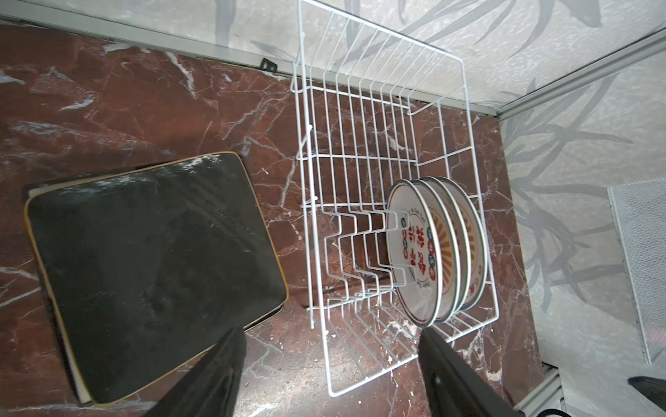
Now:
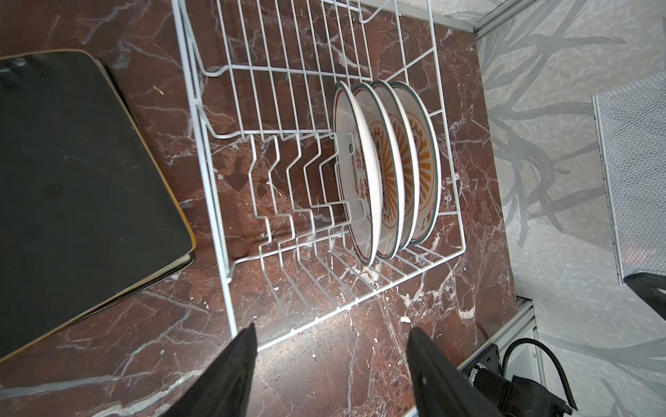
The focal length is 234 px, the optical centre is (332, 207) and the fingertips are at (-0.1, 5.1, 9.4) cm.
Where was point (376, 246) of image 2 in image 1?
[437, 315]
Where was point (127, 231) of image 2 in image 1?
[245, 283]
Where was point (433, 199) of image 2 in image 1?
[477, 272]
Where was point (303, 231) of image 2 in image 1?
[358, 287]
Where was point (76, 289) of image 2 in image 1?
[210, 326]
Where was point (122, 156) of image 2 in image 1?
[246, 225]
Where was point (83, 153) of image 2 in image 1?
[222, 222]
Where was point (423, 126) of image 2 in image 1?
[468, 214]
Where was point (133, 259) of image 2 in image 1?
[247, 305]
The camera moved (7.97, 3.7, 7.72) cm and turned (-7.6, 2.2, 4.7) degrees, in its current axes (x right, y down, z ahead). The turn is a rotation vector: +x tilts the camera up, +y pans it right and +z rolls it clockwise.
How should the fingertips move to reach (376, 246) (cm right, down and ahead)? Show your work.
In image 1: (437, 315)
Lens distortion: small
Corrected for the turn = (437, 315) rotated by (7.6, -2.2, -4.7) degrees = (428, 270)
Parallax in x = 428 − 376 = 52 px
Pixels from centre = 428 − 332 = 96 px
Depth = (focal length × move right − pixels from centre × move ahead) ÷ parallax = (234 × 7.97 − 96 × 7.72) ÷ 52 = (1864.98 − 741.12) ÷ 52 = 1123.86 ÷ 52 = 21.6 cm
Right of the camera ≈ 4.1 cm
Down from the camera ≈ 3.4 cm
Offset = (right, down, depth) − fingertips = (4.1, 3.4, 21.6) − (-0.1, 5.1, 9.4) = (4.2, -1.7, 12.2) cm
Between the fingers? no
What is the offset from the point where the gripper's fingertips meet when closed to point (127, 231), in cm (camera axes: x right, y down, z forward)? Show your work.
In image 1: (245, 283)
Lens distortion: small
Corrected for the turn = (245, 283) rotated by (7.6, -2.2, -4.7) degrees = (243, 258)
Parallax in x = 243 − 127 = 116 px
Pixels from centre = 243 − 332 = -89 px
Depth = (focal length × move right − pixels from centre × move ahead) ÷ parallax = (234 × 7.97 − (-89) × 7.72) ÷ 116 = (1864.98 − (-687.08)) ÷ 116 = 2552.06 ÷ 116 = 22.0 cm
Right of the camera ≈ -19.3 cm
Down from the camera ≈ 2.1 cm
Offset = (right, down, depth) − fingertips = (-19.3, 2.1, 22.0) − (-0.1, 5.1, 9.4) = (-19.2, -3.0, 12.6) cm
Between the fingers? no
